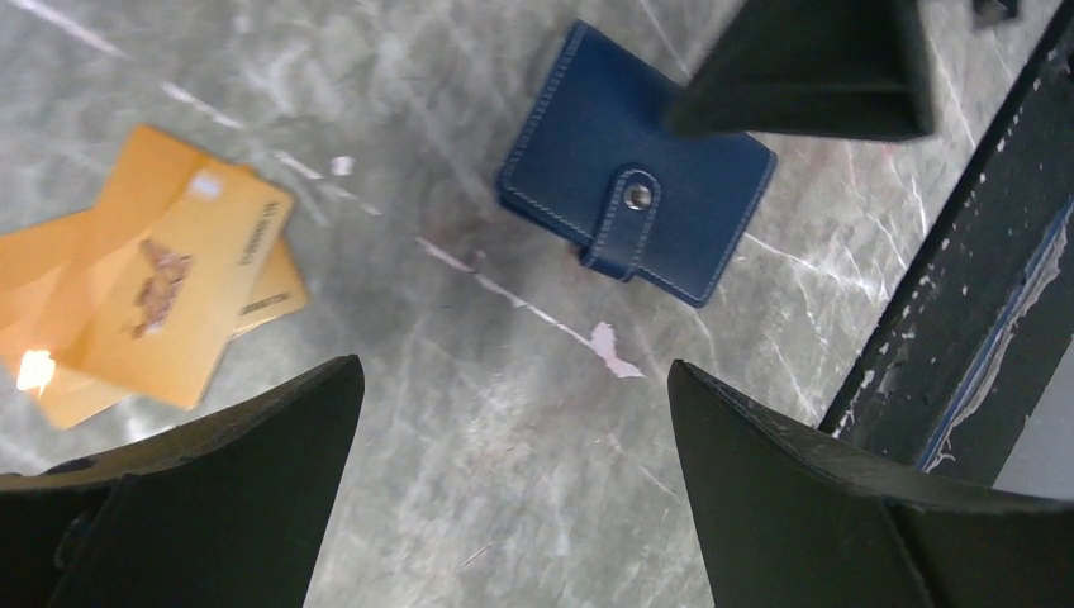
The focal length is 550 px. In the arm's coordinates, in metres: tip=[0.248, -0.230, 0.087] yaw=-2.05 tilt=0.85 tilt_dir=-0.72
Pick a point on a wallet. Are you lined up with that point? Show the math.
Wallet: at (646, 195)
Where the gripper would land if lowered vertically: (471, 337)
Gap right in the image ≈ 0.066 m
Gap up in the image ≈ 0.058 m
Image right, in the arm's axes = (cos(yaw), sin(yaw)) = (cos(-2.05), sin(-2.05)) = (-0.461, -0.887)
Image up, in the arm's axes = (-sin(yaw), cos(yaw)) = (0.887, -0.461)
Move = gap right · image right + gap up · image up = 0.066 · (-0.461, -0.887) + 0.058 · (0.887, -0.461) = (0.021, -0.085) m
New position = tip + move = (0.248, -0.230) + (0.021, -0.085) = (0.269, -0.315) m
Length of the move = √(0.021² + (-0.085)²) = 0.088 m
Lined up (within 0.02 m)? 0.088 ≥ 0.02, so no
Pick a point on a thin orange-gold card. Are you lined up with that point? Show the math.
Thin orange-gold card: at (151, 341)
Where the gripper would land if lowered vertically: (471, 337)
Gap right in the image ≈ -0.113 m
Gap up in the image ≈ 0.001 m
Image right, in the arm's axes = (cos(yaw), sin(yaw)) = (cos(-2.05), sin(-2.05)) = (-0.461, -0.887)
Image up, in the arm's axes = (-sin(yaw), cos(yaw)) = (0.887, -0.461)
Move = gap right · image right + gap up · image up = -0.113 · (-0.461, -0.887) + 0.001 · (0.887, -0.461) = (0.053, 0.100) m
New position = tip + move = (0.248, -0.230) + (0.053, 0.100) = (0.301, -0.130) m
Length of the move = √(0.053² + 0.100²) = 0.113 m
Lined up (within 0.02 m)? 0.113 ≥ 0.02, so no
